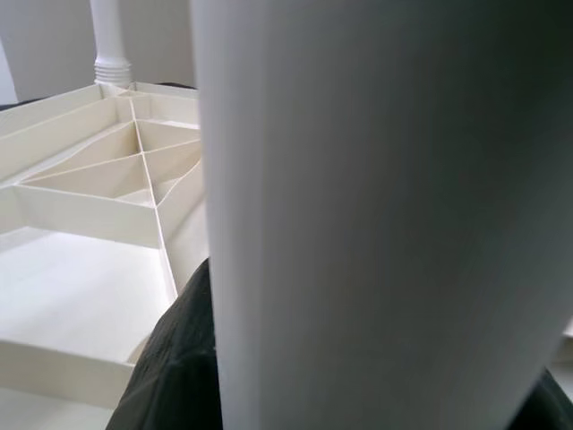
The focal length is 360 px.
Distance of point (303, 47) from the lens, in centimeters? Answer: 4.9 centimeters.
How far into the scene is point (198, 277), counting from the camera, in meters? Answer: 0.080 meters.
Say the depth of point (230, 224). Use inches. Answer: 2.6 inches.
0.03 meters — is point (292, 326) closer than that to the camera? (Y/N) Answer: N.
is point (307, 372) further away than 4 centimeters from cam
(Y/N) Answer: Y.
